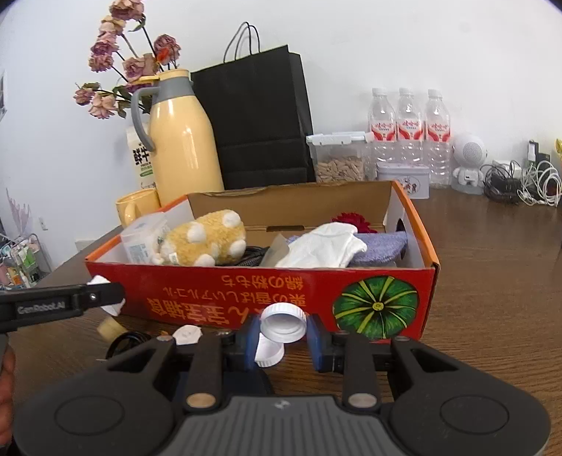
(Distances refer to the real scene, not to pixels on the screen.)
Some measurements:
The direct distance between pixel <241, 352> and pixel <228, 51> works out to 0.73 m.
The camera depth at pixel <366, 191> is 0.36 m.
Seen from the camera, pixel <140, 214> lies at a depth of 0.50 m.
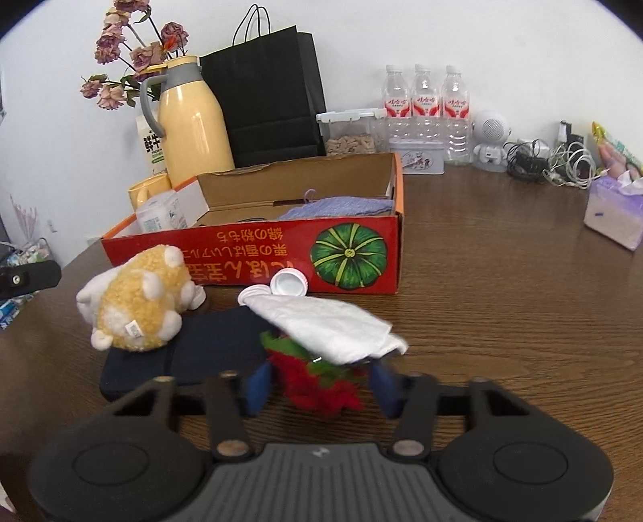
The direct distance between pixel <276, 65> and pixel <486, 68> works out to 0.45 m.
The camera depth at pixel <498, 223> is 0.33 m.
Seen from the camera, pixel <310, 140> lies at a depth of 0.55 m.
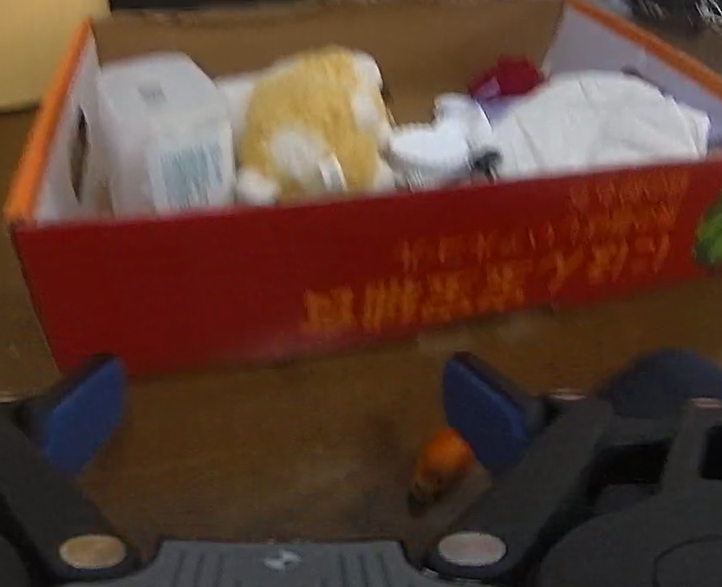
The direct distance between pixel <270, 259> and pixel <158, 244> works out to 0.03 m.
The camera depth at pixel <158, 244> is 0.18 m.
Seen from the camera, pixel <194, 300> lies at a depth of 0.20 m.
